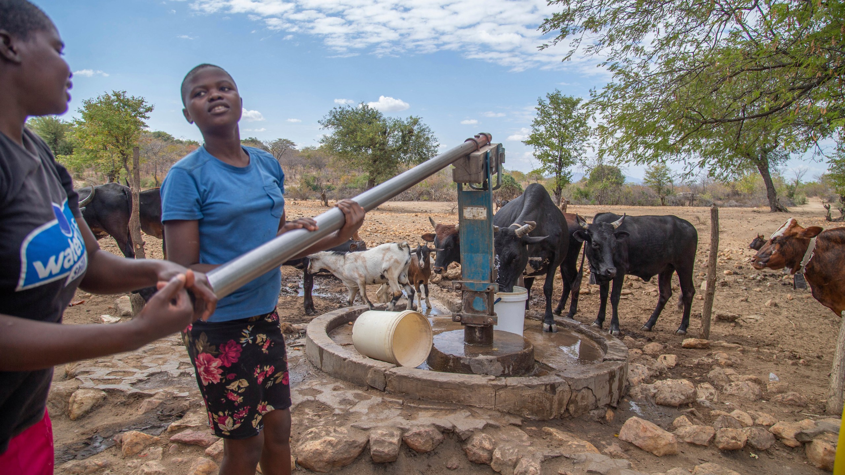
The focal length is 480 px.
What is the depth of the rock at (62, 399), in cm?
381.8
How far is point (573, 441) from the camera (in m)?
3.309
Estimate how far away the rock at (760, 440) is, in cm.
356.2
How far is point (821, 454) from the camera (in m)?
3.383
